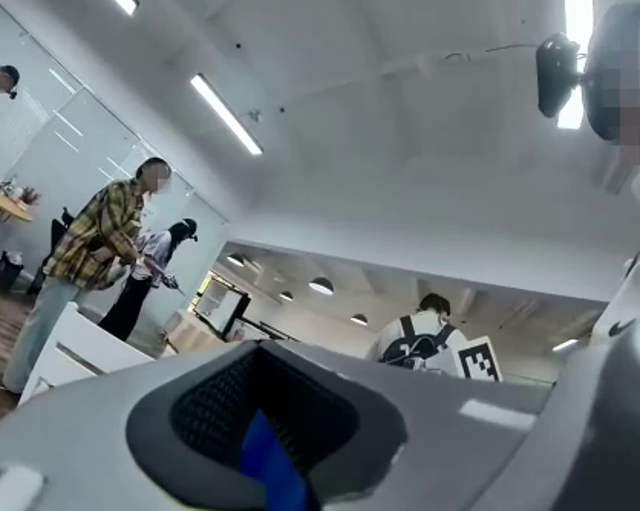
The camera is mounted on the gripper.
(1) Which is nearer in depth, the spot at pixel <68, 83> or the spot at pixel <186, 277>? Reply in plain English.
Solution: Checking the spot at pixel <68, 83> against the spot at pixel <186, 277>, the one with less depth is the spot at pixel <68, 83>.
(2) Which is nearer in depth, the spot at pixel <109, 260> or the spot at pixel <401, 57>? Reply in plain English.
Solution: Checking the spot at pixel <109, 260> against the spot at pixel <401, 57>, the one with less depth is the spot at pixel <109, 260>.
(3) Which is nearer in depth, the spot at pixel <293, 192> or the spot at pixel <186, 276>? Reply in plain English.
Solution: Checking the spot at pixel <293, 192> against the spot at pixel <186, 276>, the one with less depth is the spot at pixel <186, 276>.
(4) What's the depth to the spot at pixel <414, 130>, in cm? Reply in plain English.
Solution: The range from the camera to the spot at pixel <414, 130> is 277 cm.
(5) Now find how far the spot at pixel <293, 192> is from the spot at pixel <186, 277>. [cm] Reply in plain English.
Solution: The distance of the spot at pixel <186, 277> from the spot at pixel <293, 192> is about 232 cm.
(6) I'm wondering how far the spot at pixel <109, 260> is from the spot at pixel <414, 130>. [cm] Reply in plain English.
Solution: The straight-line distance between the spot at pixel <414, 130> and the spot at pixel <109, 260> is 344 cm.
(7) How far is the spot at pixel <186, 276> from the spot at pixel <401, 57>, in cm? Reply in plain English.
Solution: Straight-line distance, the spot at pixel <186, 276> to the spot at pixel <401, 57>: 416 cm.
